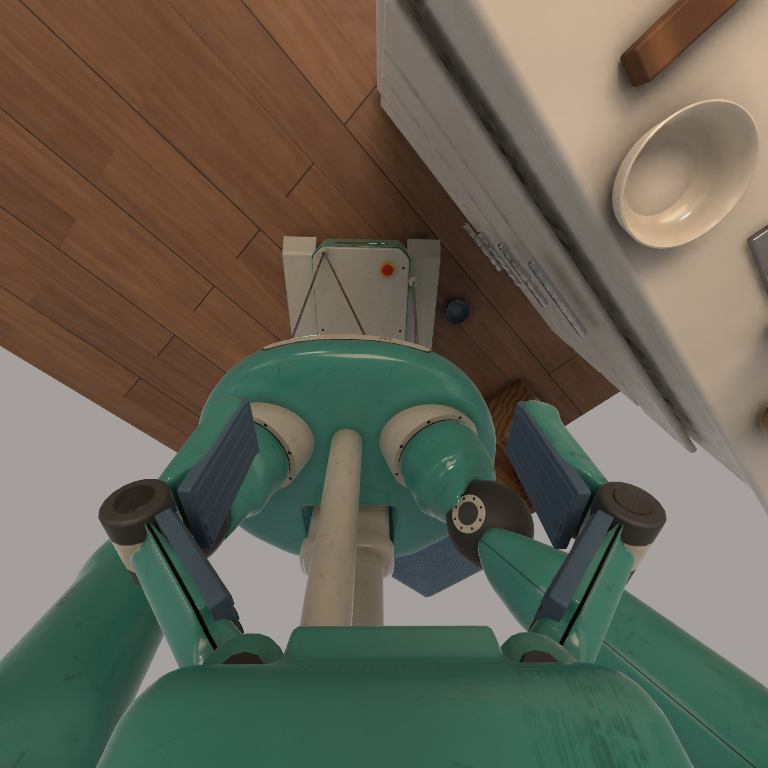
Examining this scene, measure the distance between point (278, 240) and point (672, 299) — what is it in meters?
1.17

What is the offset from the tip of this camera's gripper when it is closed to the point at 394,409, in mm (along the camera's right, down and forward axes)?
(17, 25, 435)

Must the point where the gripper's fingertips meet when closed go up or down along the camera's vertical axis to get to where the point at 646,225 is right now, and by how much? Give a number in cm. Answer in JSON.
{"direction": "up", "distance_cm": 17.1}

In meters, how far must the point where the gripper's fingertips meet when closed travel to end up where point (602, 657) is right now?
0.33

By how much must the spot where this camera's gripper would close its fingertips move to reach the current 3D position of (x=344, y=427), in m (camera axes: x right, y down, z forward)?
(-0.065, 0.056, 0.453)

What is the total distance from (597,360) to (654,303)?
1.775ft

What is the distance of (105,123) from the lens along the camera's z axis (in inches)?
42.12

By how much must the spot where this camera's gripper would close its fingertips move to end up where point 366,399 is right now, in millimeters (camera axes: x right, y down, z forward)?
(-27, 9, 427)

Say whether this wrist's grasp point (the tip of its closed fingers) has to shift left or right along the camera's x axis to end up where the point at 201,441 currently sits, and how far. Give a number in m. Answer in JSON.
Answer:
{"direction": "left", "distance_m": 0.054}

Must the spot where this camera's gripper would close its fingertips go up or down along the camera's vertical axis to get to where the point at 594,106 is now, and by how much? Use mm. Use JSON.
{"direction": "up", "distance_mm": 254}

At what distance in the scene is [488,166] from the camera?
49.3 centimetres

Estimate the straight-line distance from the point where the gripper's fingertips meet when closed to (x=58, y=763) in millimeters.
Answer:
258

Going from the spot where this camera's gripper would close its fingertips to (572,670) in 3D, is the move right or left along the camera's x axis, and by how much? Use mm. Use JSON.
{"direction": "right", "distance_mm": 26}

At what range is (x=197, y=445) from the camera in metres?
0.10

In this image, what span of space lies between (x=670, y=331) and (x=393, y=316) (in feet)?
2.70

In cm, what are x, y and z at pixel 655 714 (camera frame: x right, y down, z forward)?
(3.3, 4.1, 4.4)

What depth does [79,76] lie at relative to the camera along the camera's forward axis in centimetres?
101.5

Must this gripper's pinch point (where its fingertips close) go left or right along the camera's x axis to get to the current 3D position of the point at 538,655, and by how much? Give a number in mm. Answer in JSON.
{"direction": "right", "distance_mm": 25}

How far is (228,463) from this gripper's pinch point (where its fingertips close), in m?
0.06

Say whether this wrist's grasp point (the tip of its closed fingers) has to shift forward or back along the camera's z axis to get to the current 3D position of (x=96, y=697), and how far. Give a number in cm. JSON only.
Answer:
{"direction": "forward", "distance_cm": 7.9}
